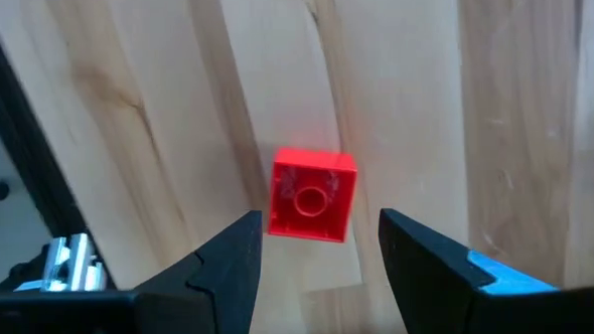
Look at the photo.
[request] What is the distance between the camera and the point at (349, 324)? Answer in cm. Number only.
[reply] 17.5
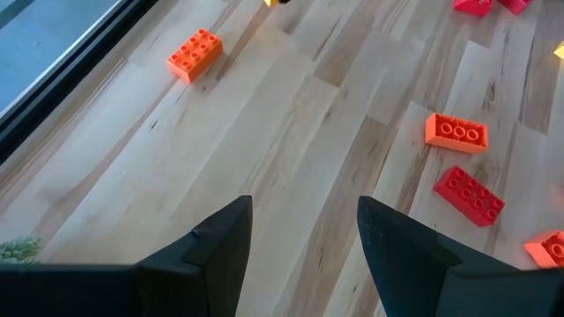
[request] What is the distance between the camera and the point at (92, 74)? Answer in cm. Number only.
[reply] 33.9
